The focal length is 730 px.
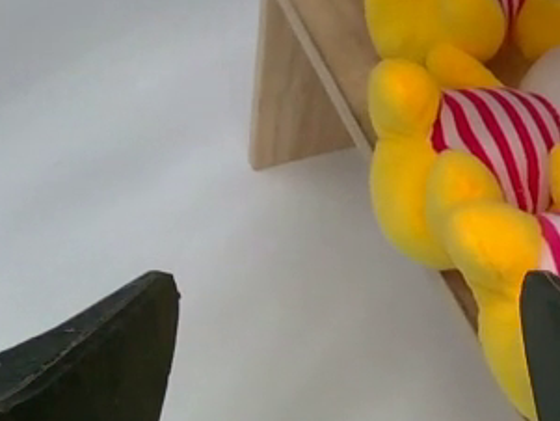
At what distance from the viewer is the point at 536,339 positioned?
0.131 m

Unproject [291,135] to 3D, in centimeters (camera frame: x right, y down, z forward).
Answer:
(1.0, -6.4, 61.9)

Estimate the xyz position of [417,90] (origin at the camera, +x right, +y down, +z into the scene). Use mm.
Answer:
(59, -51, 306)

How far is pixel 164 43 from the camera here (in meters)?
0.721

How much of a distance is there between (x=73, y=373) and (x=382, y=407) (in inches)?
17.88

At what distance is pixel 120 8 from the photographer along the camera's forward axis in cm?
74.5

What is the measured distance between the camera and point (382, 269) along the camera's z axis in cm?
59.3

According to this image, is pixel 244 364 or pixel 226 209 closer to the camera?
pixel 244 364

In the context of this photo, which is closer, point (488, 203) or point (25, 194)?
point (488, 203)

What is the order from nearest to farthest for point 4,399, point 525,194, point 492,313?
point 4,399 < point 492,313 < point 525,194

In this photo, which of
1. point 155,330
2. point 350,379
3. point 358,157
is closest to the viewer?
point 155,330

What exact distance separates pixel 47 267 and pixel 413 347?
0.931 ft

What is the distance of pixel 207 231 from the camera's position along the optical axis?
23.70 inches

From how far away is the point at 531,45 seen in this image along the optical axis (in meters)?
0.379

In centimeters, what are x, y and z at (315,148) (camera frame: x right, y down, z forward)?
(3.2, -5.5, 64.7)

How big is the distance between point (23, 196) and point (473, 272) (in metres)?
0.452

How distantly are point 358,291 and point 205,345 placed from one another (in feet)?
0.411

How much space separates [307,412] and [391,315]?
10.2 cm

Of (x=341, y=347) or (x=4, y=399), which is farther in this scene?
(x=341, y=347)

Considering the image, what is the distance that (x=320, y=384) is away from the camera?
1.750 ft

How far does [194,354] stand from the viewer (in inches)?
21.31

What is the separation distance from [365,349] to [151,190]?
0.220m

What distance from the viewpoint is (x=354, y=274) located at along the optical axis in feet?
1.929
